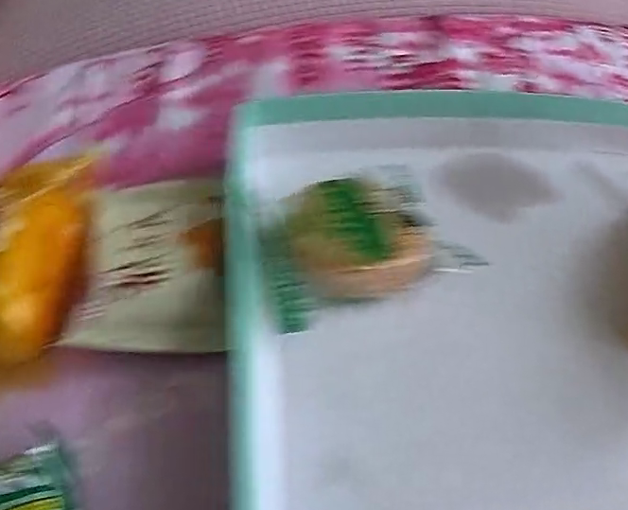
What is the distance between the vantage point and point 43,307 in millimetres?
193

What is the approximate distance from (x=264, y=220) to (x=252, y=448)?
96 mm

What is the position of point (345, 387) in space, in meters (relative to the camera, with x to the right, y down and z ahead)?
(0.011, 0.043, 0.191)

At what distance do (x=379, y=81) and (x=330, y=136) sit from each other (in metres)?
0.08

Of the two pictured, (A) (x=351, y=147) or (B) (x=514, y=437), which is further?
(A) (x=351, y=147)

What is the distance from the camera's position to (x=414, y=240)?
0.679 feet

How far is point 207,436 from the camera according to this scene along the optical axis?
18.0cm

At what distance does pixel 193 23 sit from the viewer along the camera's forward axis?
1.321 feet

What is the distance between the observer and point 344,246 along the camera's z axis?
0.20 m

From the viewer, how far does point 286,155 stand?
0.27 metres

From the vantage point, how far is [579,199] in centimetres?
25.7

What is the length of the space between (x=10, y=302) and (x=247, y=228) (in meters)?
0.09

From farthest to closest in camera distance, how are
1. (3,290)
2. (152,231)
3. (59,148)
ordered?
(59,148) → (152,231) → (3,290)

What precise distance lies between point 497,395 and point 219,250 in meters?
0.11

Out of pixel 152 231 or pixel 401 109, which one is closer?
pixel 152 231

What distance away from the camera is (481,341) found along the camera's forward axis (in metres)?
0.20

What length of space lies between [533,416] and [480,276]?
2.36 inches

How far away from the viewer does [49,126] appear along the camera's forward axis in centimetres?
30.7

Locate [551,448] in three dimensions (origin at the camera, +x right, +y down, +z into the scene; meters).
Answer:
(0.082, 0.058, 0.176)

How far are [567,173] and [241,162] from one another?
15.9cm

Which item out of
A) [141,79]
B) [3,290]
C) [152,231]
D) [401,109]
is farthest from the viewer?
[141,79]

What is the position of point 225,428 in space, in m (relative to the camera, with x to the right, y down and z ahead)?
(-0.028, 0.056, 0.182)

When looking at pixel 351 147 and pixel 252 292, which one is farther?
pixel 351 147
